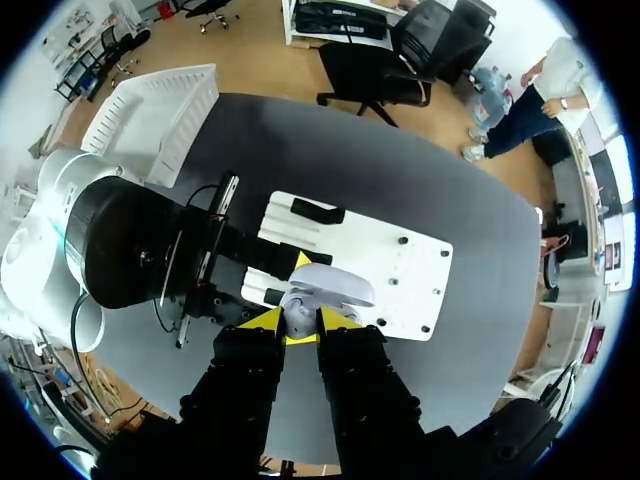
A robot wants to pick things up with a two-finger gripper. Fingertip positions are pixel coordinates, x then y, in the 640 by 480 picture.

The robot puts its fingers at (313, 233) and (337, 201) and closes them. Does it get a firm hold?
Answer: Yes

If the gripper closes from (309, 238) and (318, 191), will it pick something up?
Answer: Yes

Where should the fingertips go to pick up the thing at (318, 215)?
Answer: [[312, 230], [320, 200]]

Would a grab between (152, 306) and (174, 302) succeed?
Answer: Yes

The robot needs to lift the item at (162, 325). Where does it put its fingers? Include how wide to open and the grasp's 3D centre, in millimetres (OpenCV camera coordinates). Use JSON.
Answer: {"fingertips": [[159, 299], [172, 335]], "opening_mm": 62, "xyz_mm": [-228, 135, 262]}

